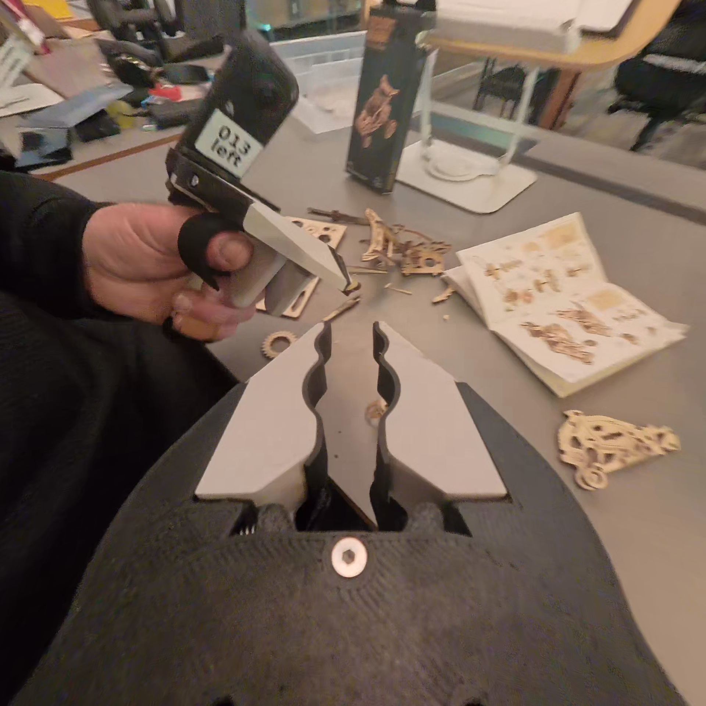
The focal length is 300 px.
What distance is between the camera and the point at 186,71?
689 millimetres

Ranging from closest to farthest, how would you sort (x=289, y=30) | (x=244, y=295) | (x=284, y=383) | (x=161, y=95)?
(x=284, y=383) < (x=244, y=295) < (x=161, y=95) < (x=289, y=30)

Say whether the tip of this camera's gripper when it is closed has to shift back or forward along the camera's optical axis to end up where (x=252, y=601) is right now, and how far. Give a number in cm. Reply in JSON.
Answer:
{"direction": "back", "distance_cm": 10.8}

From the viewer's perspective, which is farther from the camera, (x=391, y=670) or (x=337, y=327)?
(x=337, y=327)

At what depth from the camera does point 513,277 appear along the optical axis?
1.020 feet

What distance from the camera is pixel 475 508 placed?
0.199ft

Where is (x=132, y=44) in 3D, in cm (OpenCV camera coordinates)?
(-46.9, -65.5, 62.9)

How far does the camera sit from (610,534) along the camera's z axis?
0.197 m

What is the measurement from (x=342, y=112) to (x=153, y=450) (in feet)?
2.212

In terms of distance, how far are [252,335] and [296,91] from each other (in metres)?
0.198

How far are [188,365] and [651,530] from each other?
383 millimetres

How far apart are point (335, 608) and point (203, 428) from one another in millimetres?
53

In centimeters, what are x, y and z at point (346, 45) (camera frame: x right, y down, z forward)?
(-1.4, -70.0, 67.4)

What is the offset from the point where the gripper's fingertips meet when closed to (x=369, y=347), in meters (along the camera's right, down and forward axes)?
(0.016, 0.010, 0.136)

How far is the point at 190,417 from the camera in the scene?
0.256 m

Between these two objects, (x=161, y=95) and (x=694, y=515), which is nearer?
(x=694, y=515)

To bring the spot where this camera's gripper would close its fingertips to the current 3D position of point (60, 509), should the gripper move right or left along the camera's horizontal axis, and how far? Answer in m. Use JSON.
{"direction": "left", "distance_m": 0.163}

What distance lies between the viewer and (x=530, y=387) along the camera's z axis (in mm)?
262

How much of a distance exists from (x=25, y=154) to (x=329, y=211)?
1.895ft

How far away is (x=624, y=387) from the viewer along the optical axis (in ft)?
0.857

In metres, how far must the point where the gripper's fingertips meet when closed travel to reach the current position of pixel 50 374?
0.194

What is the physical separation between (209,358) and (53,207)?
150 millimetres

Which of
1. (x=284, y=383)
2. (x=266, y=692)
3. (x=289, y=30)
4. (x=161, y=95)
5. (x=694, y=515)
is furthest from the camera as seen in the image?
(x=289, y=30)

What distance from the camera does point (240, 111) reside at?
0.656 feet

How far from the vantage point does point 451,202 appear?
436 mm

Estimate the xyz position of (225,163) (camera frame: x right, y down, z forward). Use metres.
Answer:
(-0.096, -0.143, 0.223)

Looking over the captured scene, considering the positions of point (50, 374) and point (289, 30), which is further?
point (289, 30)
